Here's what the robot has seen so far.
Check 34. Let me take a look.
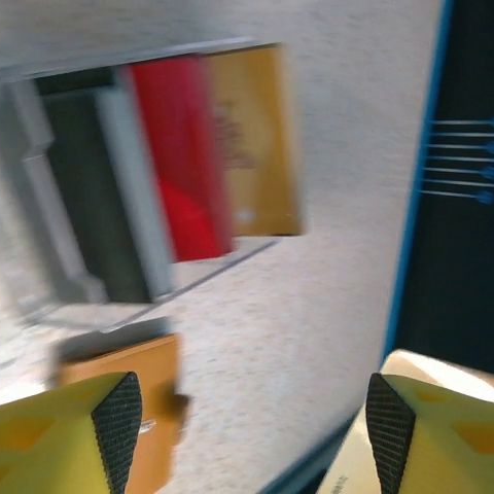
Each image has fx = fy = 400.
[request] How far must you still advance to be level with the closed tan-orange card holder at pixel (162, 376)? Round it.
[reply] The gripper's remaining advance to be level with the closed tan-orange card holder at pixel (162, 376) is 0.11 meters.
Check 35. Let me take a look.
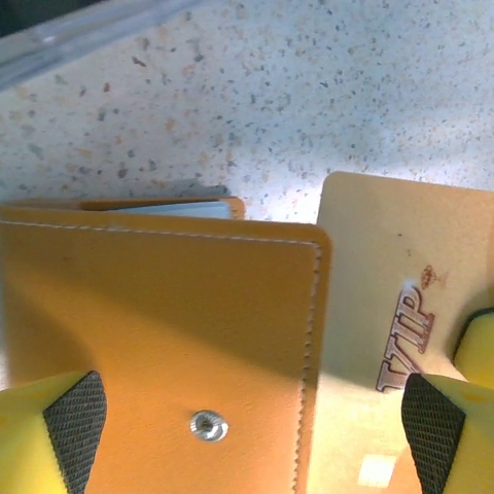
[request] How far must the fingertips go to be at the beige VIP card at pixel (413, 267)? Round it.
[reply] Right now, the beige VIP card at pixel (413, 267) is 0.05 meters from the gripper tips.
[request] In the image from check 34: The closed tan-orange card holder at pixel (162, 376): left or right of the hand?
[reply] With respect to the fingers, the closed tan-orange card holder at pixel (162, 376) is located on the left.
